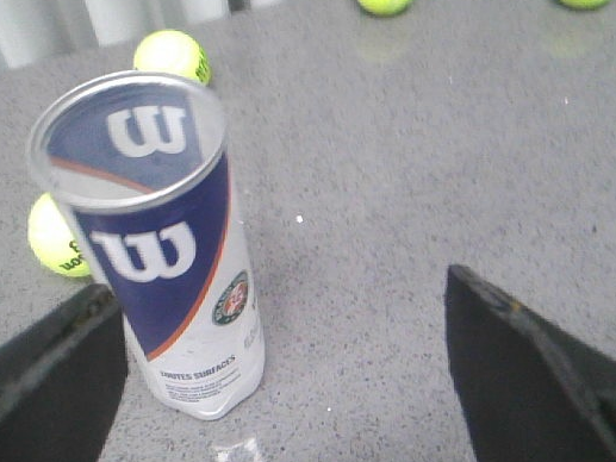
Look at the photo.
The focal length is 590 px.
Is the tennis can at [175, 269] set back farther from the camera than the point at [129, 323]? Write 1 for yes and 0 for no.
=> 0
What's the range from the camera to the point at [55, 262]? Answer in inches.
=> Looks like 15.1 in.
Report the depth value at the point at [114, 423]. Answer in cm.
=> Depth: 35.5 cm.
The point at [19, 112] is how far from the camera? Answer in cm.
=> 52.9 cm.
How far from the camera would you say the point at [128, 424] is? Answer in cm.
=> Close to 35.5 cm.
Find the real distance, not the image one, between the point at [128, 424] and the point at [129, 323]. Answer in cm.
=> 12.0 cm
